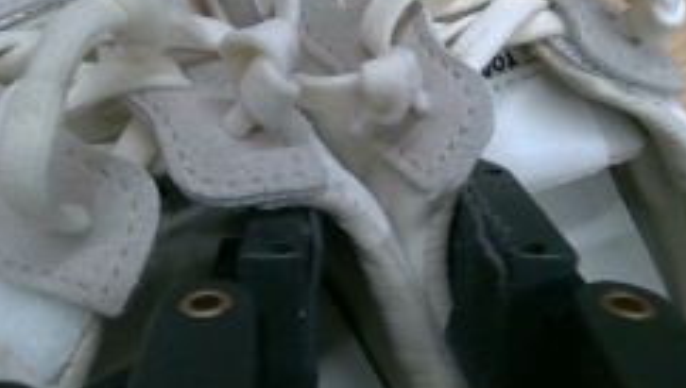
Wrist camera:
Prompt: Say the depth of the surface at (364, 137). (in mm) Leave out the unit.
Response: 92

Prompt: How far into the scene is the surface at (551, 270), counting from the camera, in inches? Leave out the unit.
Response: 3.0

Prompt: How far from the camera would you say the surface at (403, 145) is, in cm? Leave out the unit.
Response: 9.3

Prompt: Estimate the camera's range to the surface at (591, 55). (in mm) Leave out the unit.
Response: 106

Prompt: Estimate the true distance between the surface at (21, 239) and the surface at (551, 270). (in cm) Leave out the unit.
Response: 6.6

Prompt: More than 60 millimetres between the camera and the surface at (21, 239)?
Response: Yep.

